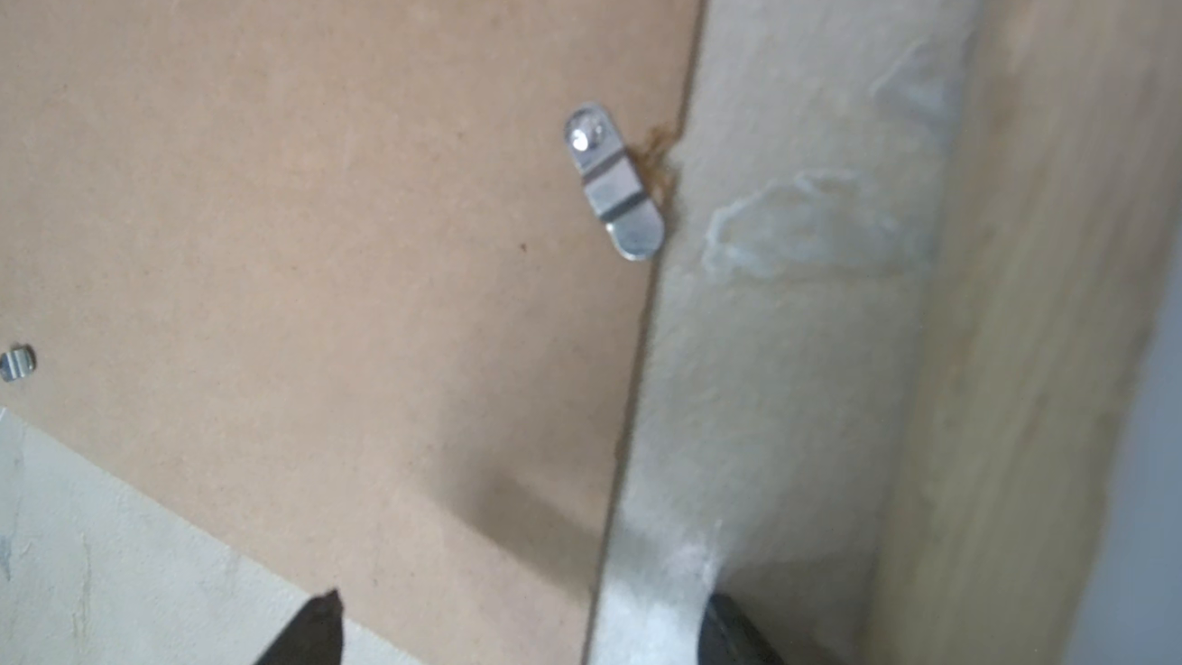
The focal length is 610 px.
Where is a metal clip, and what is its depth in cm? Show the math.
Position in the image: (615, 193)
Edges: (575, 112), (650, 257)
Apparent size = sqrt((650 - 575)**2 + (257 - 112)**2) = 163 px
True size ~ 2.4 cm
Depth = focal length * true size / apparent size = 610 * 2.4 / 163 = 9.0 cm
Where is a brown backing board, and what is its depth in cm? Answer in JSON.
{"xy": [243, 9], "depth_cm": 12.1}
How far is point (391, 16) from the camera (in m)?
0.106
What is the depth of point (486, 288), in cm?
10.6
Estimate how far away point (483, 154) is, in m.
0.102
